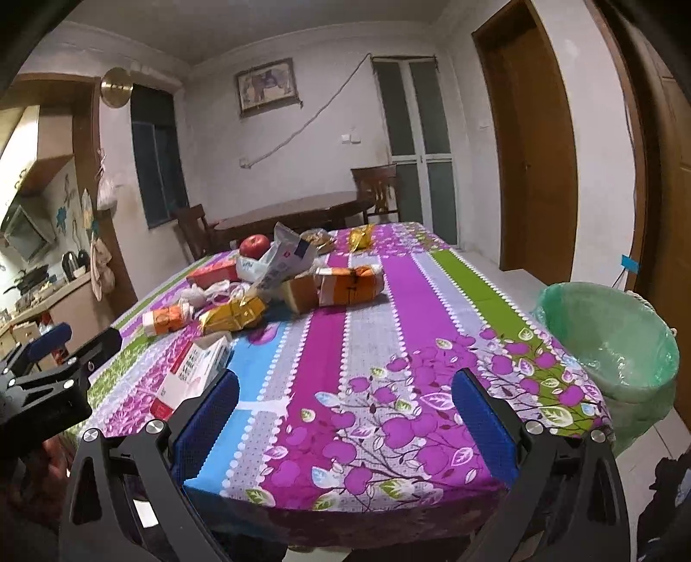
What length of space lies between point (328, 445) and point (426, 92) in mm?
2990

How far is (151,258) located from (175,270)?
31.2 cm

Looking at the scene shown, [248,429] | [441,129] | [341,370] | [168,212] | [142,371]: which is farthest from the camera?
[441,129]

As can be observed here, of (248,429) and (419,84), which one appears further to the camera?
(419,84)

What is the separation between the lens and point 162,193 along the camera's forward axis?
5.999 ft

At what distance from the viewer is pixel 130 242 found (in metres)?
1.362

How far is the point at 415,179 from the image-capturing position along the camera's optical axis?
2.475 meters

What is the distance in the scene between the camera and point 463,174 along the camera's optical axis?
2.359 meters

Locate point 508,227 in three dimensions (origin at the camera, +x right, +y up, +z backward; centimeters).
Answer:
(142.2, 58.3, -194.9)

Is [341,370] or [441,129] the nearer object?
[341,370]

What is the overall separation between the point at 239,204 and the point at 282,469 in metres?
2.757

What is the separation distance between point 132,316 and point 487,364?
66.4 cm

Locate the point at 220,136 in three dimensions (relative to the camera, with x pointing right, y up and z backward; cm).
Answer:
(-128.0, 161.6, -215.0)

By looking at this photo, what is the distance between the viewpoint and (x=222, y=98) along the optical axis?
6.405 ft

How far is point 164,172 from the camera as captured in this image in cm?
183.9

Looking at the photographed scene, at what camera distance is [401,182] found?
248.8 cm

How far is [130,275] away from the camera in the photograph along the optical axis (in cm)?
134.8

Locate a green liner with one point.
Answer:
(613, 342)
